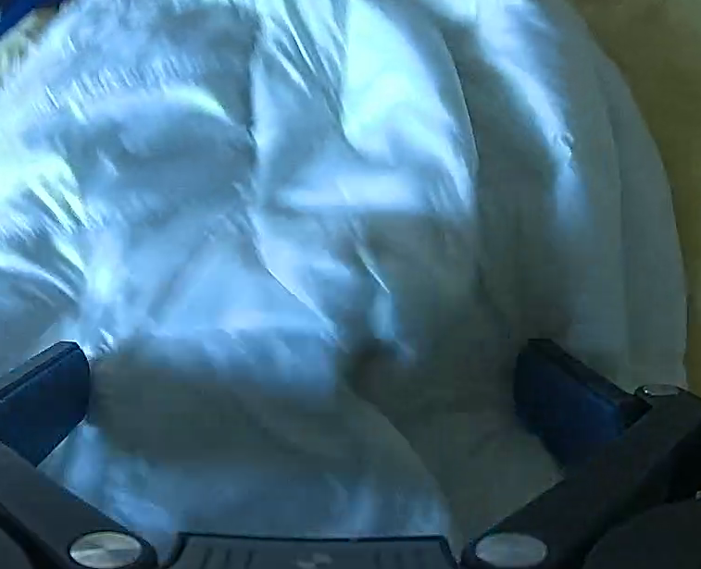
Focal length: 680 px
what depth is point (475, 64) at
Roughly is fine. 15 cm
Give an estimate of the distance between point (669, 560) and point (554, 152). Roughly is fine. 9 cm
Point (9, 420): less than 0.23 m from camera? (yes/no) yes
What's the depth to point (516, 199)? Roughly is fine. 13 cm
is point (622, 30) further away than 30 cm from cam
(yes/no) no
